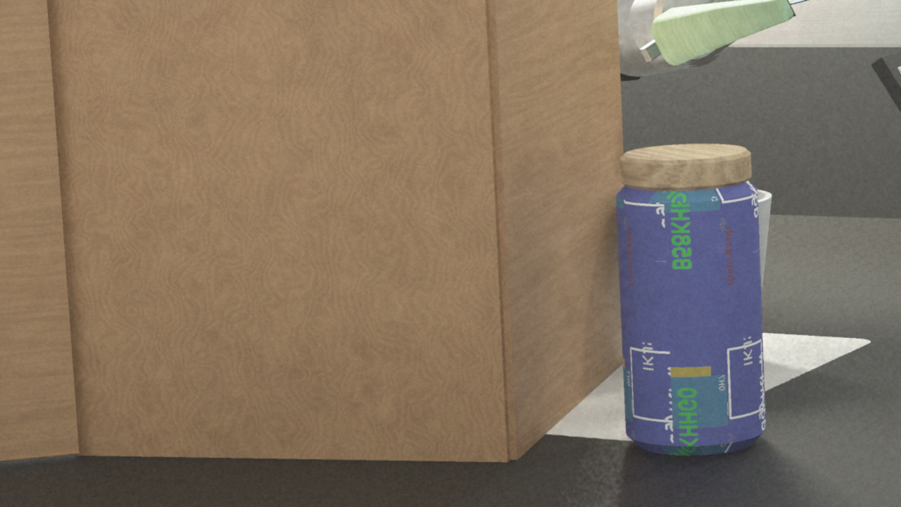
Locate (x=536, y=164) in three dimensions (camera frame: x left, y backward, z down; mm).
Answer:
(-43, -1501, -45)

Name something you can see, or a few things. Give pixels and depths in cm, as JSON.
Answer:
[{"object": "jar", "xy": [690, 299], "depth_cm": 143.5}]

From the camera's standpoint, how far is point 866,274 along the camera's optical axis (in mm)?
1938

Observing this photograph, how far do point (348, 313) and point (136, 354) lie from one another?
0.378ft

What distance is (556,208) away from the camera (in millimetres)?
1540

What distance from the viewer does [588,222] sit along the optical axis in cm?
160.7

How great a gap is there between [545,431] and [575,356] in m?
0.073

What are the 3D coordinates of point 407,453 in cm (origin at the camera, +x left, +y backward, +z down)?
(2.1, -147.2, 9.8)

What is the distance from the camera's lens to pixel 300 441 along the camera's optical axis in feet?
4.879

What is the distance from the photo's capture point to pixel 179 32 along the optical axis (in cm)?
146.9

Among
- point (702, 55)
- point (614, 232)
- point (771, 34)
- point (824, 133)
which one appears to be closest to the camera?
point (614, 232)

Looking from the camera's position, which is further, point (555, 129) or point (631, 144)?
point (631, 144)

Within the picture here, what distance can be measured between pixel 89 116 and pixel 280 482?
209 millimetres

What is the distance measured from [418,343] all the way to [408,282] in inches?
1.20

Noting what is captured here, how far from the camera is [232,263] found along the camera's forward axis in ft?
4.860

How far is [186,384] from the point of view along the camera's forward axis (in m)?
1.499

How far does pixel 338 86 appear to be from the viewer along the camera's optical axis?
145.1 centimetres

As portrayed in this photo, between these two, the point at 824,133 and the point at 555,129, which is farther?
the point at 824,133
